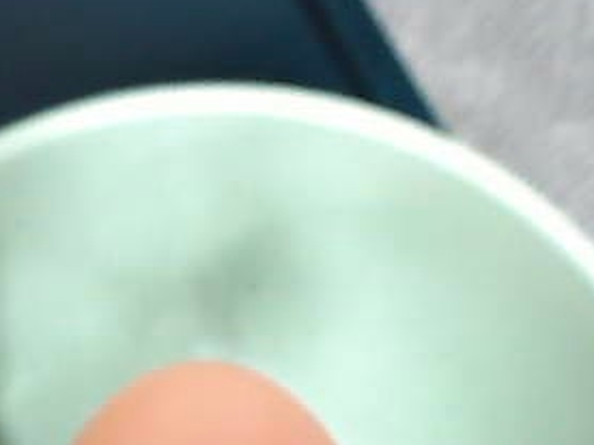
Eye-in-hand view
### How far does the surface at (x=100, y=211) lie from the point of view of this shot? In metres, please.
0.141 metres

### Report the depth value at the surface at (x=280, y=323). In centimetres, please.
17.0 centimetres

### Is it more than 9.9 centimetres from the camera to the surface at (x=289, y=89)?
Yes

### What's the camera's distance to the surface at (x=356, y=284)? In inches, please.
6.3 inches

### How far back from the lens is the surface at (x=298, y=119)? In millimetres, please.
133 millimetres

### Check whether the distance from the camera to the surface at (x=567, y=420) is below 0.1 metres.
No

